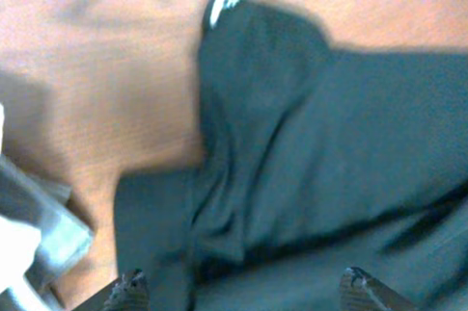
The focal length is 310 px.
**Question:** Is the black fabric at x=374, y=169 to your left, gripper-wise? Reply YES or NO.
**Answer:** NO

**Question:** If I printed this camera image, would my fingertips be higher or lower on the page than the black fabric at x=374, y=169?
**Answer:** lower

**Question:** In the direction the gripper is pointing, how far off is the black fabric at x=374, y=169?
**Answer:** 0.218 metres

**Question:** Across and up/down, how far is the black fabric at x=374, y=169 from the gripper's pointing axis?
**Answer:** 0.132 metres right and 0.065 metres down

